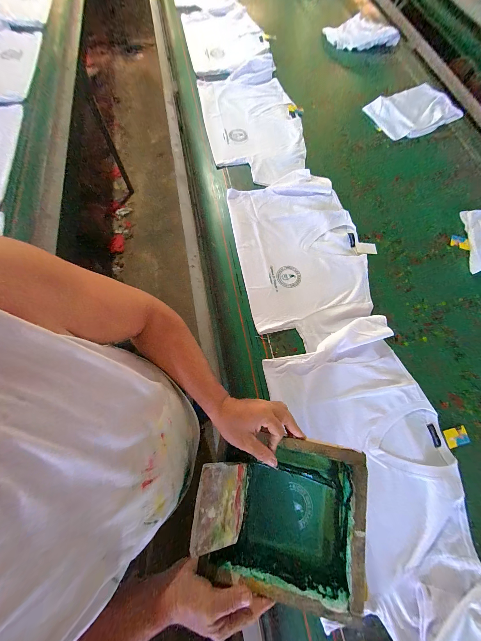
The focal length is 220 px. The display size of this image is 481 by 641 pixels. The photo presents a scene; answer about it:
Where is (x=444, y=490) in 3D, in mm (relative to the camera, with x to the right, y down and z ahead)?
(452, 376, 485)

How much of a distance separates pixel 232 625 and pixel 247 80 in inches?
64.51

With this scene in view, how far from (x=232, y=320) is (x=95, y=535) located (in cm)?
48.7

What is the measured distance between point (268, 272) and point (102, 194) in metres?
1.994

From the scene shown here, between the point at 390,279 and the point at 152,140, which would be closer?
the point at 390,279

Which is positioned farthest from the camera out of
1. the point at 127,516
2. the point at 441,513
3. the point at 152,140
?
the point at 152,140

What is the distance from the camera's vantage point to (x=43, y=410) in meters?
0.188

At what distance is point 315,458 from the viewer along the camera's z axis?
42.1cm

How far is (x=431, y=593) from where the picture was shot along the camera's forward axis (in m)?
0.430

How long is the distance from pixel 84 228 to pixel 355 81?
6.537 feet

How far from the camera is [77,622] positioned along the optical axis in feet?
0.740

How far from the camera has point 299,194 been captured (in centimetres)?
75.0

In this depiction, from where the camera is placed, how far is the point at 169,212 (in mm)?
1867

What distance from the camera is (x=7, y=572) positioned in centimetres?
16.7

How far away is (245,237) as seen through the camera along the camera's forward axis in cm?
69.4

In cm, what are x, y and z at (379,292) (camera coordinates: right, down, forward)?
(42.1, -8.4, 66.4)

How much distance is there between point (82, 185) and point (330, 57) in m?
1.886

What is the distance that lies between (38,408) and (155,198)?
83.21 inches

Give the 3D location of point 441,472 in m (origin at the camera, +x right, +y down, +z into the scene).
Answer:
(0.453, 0.343, 0.494)

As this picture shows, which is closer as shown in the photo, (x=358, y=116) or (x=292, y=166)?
(x=292, y=166)

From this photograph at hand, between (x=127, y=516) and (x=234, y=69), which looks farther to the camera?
(x=234, y=69)

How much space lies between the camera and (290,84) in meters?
1.074

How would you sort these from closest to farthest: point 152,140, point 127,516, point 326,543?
point 127,516
point 326,543
point 152,140
